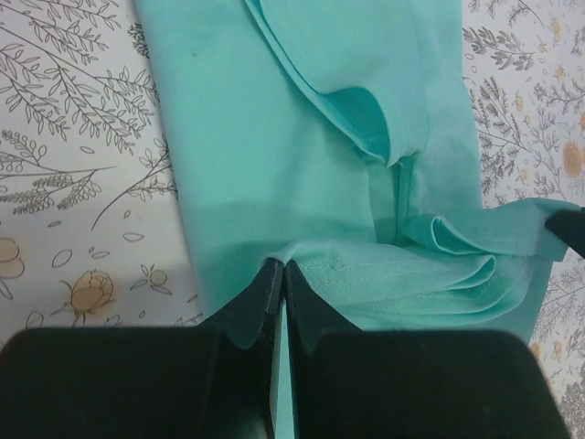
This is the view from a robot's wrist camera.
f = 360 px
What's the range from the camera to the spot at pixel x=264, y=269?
127mm
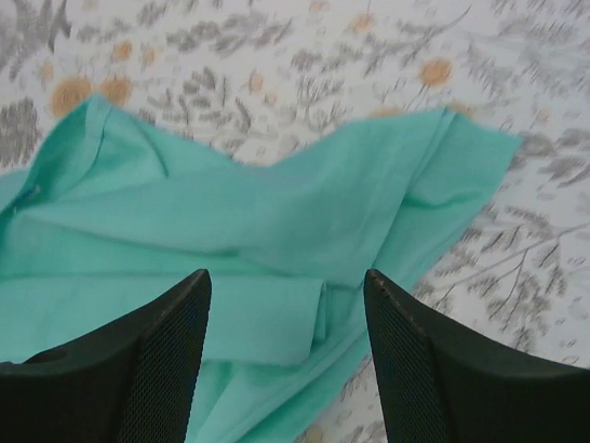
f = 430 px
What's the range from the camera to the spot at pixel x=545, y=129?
267mm
